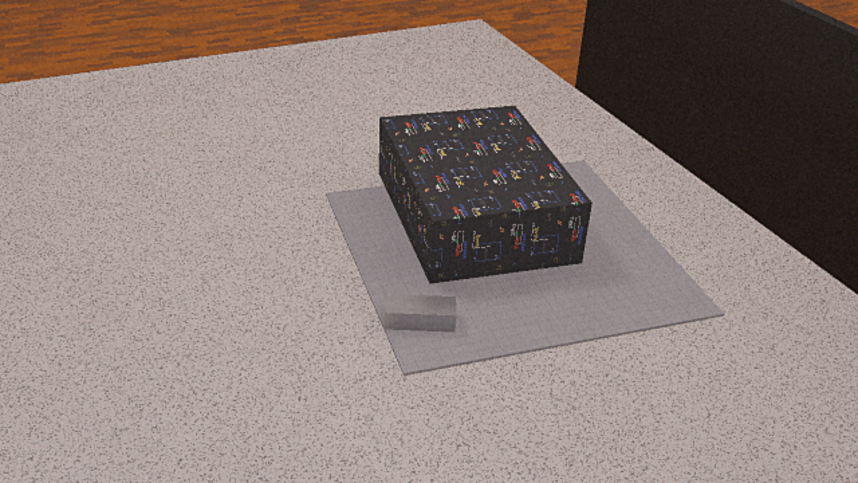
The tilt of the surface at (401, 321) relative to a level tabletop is 90°.
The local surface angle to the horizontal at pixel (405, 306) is 1°.
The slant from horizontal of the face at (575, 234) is 90°.
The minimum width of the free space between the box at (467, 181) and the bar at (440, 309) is 43 millimetres.
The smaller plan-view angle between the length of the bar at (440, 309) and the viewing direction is 89°.
